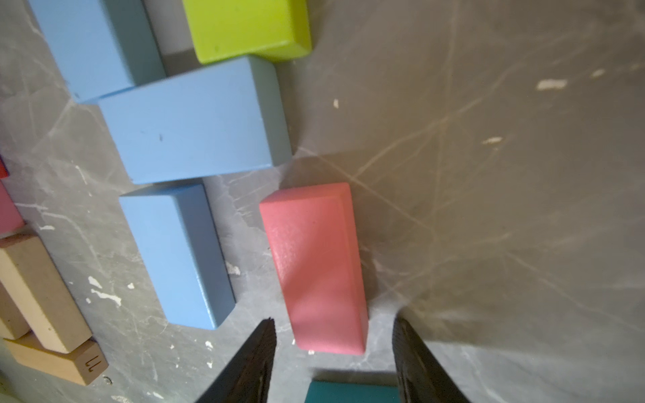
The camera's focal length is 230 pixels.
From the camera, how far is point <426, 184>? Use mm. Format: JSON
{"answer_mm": 76}

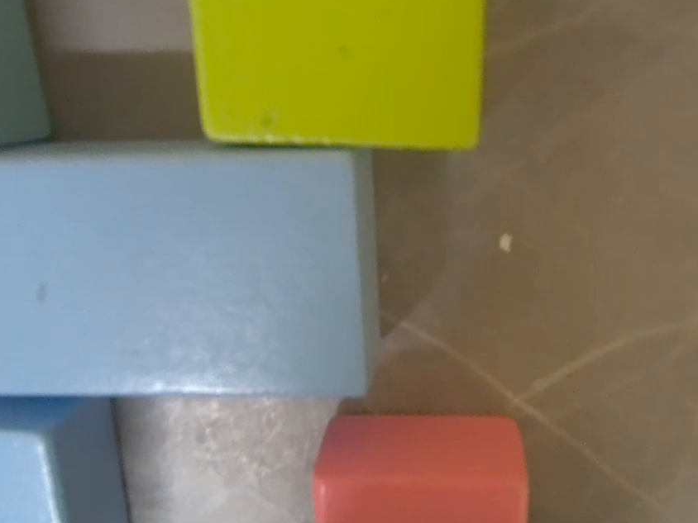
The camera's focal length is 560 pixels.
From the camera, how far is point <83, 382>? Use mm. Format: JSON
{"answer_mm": 70}

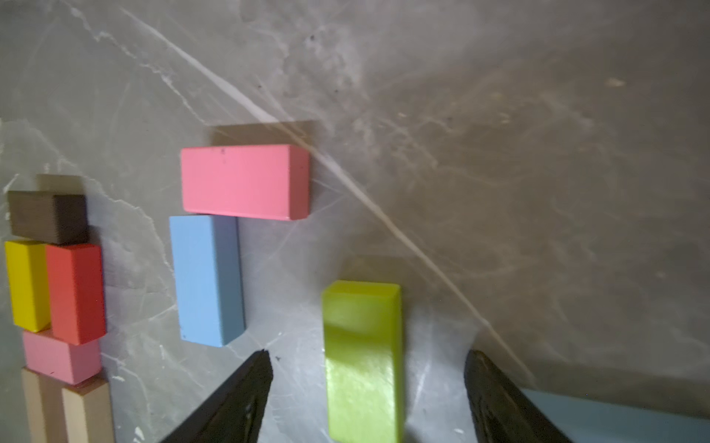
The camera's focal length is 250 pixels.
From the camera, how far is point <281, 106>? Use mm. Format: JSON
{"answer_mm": 116}

